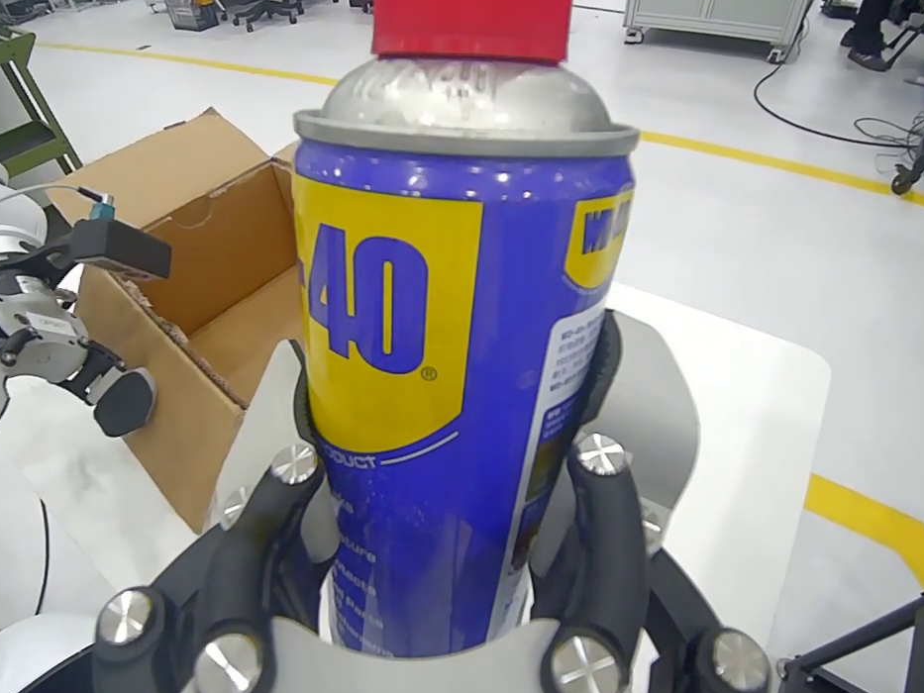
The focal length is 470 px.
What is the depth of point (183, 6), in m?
3.98
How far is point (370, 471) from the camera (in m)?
0.10
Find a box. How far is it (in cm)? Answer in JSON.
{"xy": [195, 184], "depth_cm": 53.7}
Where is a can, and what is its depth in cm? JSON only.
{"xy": [464, 199], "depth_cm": 6.7}
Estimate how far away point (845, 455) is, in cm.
106.6
